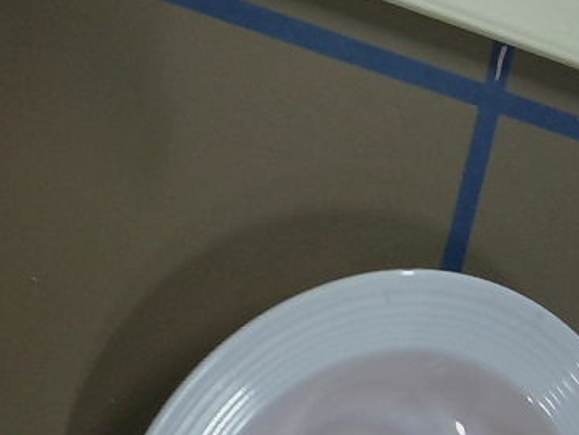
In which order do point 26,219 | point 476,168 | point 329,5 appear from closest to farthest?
point 26,219 → point 329,5 → point 476,168

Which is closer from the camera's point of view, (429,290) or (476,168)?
(429,290)

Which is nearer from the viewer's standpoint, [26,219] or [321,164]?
[26,219]

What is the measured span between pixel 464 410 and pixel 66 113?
19.2 cm

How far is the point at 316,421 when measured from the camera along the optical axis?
28.5 cm

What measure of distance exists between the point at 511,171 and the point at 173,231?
0.146 meters

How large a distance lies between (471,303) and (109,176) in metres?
0.141

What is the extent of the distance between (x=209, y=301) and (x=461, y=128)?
4.96 inches

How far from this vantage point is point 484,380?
0.291 m

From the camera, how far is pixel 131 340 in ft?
0.902

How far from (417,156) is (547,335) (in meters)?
0.085

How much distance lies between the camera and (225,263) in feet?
0.930

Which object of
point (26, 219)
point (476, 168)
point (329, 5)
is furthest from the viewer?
point (476, 168)

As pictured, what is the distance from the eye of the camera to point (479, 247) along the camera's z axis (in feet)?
1.034

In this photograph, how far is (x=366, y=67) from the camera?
295 mm

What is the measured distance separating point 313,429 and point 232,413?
44mm

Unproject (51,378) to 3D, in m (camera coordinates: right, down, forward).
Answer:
(-0.086, 0.058, 0.267)

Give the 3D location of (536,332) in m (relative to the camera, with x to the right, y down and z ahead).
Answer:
(0.093, 0.043, 0.286)

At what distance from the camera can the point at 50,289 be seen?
0.265 m

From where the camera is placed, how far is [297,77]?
0.942 feet

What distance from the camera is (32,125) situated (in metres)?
0.260

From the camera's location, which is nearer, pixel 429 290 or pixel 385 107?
pixel 429 290

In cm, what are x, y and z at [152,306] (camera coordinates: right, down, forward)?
(-5.1, 3.3, 27.6)
